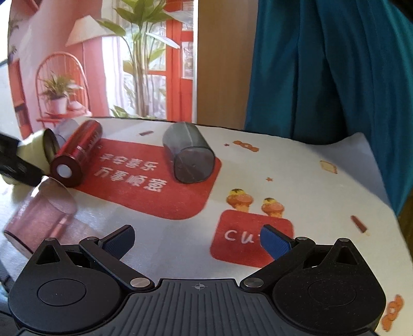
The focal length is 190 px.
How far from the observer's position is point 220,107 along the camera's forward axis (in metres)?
0.60

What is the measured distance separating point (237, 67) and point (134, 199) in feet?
1.45

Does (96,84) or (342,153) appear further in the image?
(96,84)

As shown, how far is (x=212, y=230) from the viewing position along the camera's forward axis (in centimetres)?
22.0

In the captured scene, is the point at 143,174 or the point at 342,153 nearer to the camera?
the point at 143,174

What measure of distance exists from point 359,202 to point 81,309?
0.39 meters

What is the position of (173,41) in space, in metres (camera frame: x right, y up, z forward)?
(-0.100, 0.513, 0.573)

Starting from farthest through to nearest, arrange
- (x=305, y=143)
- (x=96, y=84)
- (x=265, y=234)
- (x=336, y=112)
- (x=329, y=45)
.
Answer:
(x=96, y=84)
(x=305, y=143)
(x=336, y=112)
(x=329, y=45)
(x=265, y=234)

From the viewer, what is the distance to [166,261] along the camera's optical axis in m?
0.18

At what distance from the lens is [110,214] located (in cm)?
23.6

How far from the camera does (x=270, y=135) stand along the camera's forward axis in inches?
18.44

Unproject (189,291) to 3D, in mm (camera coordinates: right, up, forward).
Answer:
(-4, -35, 53)

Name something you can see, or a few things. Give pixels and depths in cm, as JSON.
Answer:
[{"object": "teal curtain", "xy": [322, 64], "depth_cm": 28.0}, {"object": "red metallic tumbler", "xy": [77, 155], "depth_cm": 26.9}, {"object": "smoky grey cup", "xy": [191, 155], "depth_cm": 26.5}]

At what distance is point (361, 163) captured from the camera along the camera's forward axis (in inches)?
12.75

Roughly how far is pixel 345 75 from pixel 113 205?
0.47 meters

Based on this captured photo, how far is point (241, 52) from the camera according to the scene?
16.83 inches

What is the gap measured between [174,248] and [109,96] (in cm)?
78.8

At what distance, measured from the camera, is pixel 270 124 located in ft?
1.52
